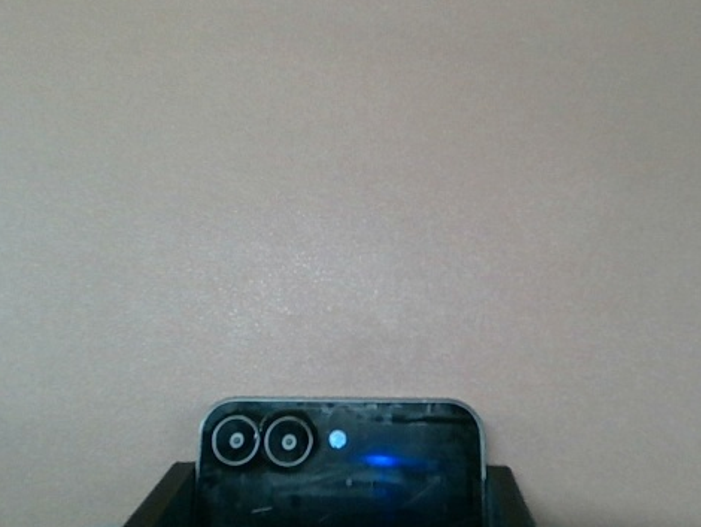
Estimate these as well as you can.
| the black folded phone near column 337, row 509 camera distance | 14.3cm |
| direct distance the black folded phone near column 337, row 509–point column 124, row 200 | 11.8cm |
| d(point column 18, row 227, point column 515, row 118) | 16.4cm |
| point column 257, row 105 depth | 19.5cm |
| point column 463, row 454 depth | 14.4cm |
